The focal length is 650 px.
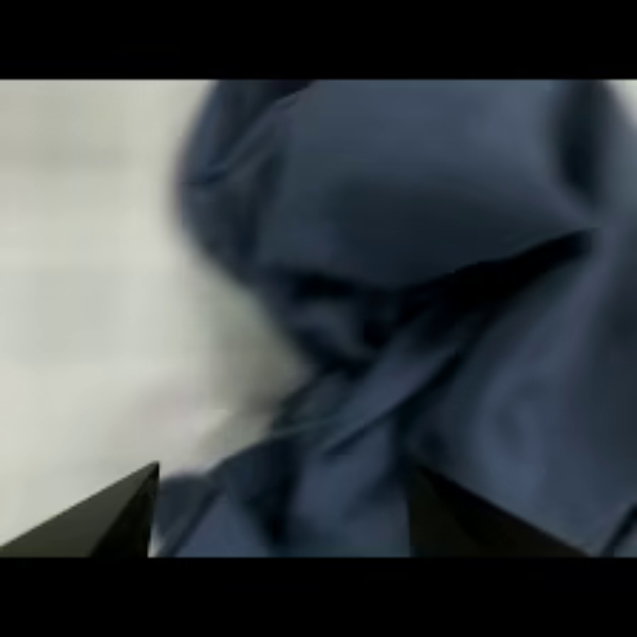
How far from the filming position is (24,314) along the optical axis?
0.270 m

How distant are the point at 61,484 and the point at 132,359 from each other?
2.35 inches

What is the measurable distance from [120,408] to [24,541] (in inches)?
5.55

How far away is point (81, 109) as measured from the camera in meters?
0.288

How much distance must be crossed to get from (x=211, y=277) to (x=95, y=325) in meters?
0.056

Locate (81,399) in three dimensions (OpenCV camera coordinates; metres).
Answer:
(-0.082, 0.019, 0.273)

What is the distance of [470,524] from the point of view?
15.0 centimetres

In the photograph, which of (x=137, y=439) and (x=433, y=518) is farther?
(x=137, y=439)

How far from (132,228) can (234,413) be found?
0.095 m

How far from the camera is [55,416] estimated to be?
0.271 metres

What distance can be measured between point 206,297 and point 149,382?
46 millimetres

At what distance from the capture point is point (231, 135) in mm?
286

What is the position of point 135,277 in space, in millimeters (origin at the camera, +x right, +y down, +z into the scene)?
(-62, -33, 284)

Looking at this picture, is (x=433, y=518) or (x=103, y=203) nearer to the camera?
(x=433, y=518)

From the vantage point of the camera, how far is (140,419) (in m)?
0.279

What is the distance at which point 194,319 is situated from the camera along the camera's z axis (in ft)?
0.951

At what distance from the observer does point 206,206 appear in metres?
0.291

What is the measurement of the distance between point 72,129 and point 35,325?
89 millimetres

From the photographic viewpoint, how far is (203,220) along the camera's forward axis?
0.958 ft

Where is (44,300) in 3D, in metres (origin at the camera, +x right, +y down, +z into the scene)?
(-0.098, -0.023, 0.274)
